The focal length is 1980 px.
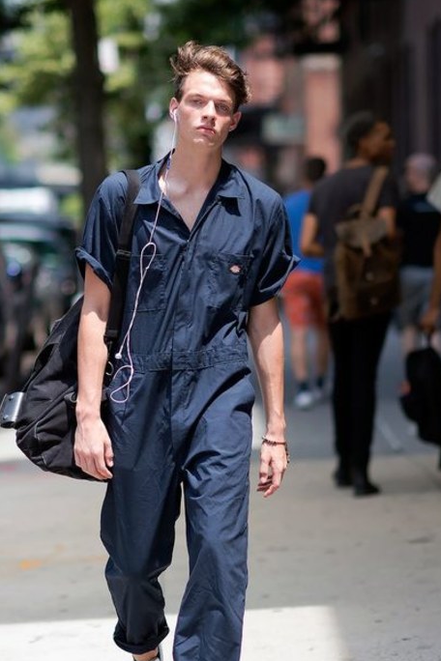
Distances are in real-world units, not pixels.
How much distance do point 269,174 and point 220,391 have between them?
5833 centimetres

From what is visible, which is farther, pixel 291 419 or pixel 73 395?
pixel 291 419

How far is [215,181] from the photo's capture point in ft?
17.3

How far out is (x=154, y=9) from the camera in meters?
34.5

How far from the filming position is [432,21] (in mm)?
23441

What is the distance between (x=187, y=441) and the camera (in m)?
5.19

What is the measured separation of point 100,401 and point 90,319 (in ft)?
0.73

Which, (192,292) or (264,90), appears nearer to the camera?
(192,292)

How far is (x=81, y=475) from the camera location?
5237 mm

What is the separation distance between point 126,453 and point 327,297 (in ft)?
17.0

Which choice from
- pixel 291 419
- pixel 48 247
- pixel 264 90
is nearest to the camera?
pixel 291 419

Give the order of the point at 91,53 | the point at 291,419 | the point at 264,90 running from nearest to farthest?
the point at 291,419, the point at 91,53, the point at 264,90

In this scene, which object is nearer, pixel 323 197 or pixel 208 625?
pixel 208 625

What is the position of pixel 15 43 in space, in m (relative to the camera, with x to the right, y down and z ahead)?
(-3.76, -5.28, 36.40)

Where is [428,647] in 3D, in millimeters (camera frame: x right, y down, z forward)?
(691, 1053, 6540)

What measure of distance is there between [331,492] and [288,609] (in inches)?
118

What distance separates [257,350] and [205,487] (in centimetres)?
45

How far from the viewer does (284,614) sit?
7.22m

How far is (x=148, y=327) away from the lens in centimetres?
519

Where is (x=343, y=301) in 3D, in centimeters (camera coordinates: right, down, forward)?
(61, -14, 983)

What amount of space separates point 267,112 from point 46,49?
16.2 meters

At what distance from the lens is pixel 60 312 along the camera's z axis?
2393 centimetres

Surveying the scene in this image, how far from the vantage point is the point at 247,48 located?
111ft
